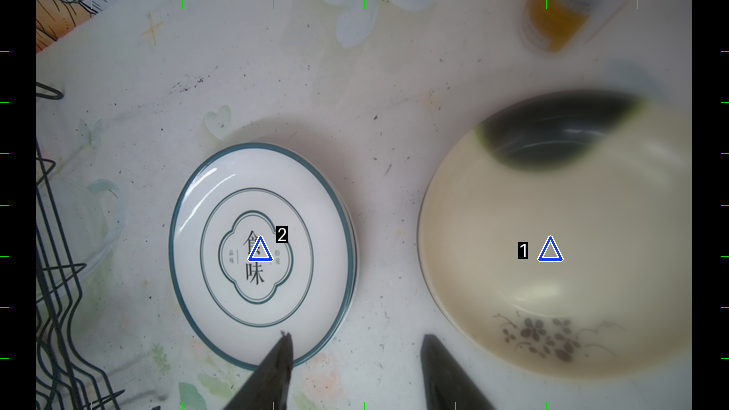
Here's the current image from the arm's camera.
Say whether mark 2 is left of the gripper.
yes

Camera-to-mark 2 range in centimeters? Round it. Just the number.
21

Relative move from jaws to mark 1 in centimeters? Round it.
right 12, then up 1, then forward 6

